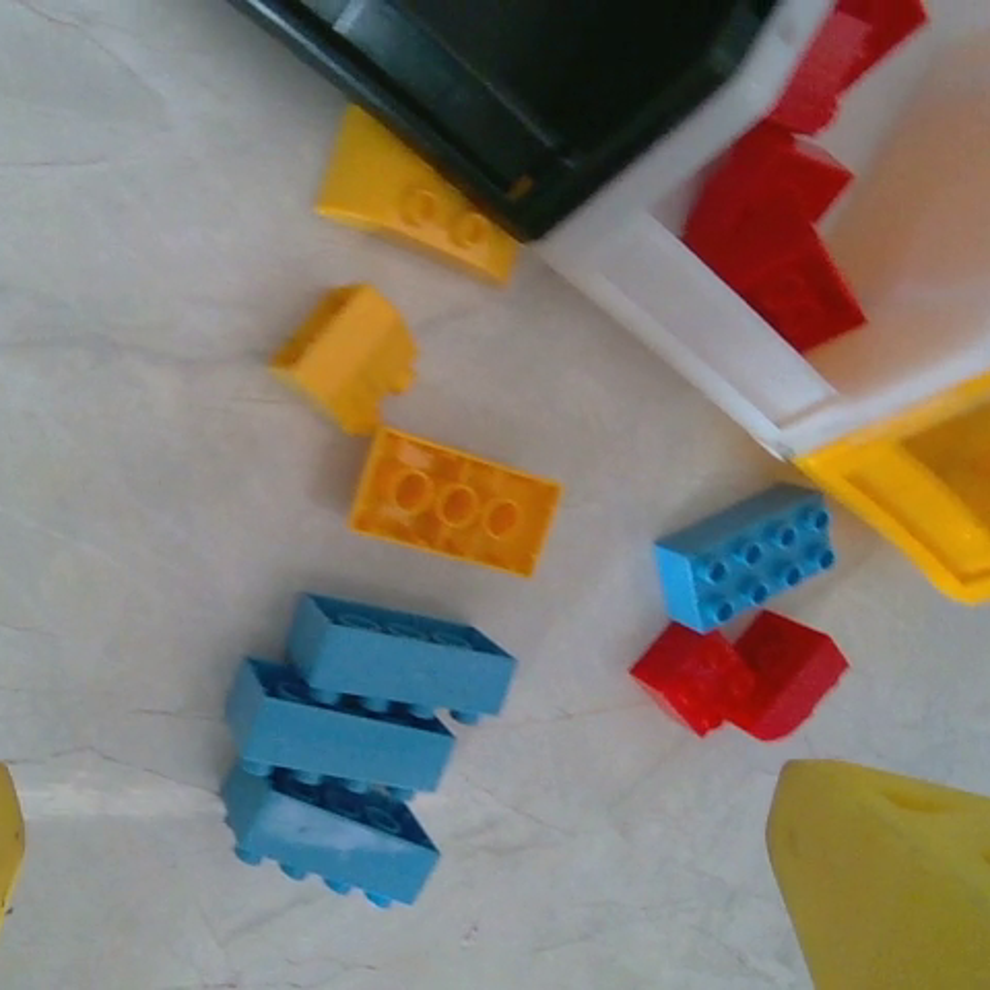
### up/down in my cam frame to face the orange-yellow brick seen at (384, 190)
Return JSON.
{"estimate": "up"}

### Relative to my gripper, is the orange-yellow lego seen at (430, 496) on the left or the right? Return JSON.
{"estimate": "right"}

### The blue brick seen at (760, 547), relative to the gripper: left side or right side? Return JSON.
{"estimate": "right"}

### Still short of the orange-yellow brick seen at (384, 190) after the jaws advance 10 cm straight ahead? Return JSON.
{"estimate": true}

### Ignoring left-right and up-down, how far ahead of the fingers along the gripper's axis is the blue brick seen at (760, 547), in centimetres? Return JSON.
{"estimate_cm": 18.0}

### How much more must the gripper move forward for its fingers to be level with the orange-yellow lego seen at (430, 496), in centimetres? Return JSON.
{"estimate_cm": 14.7}

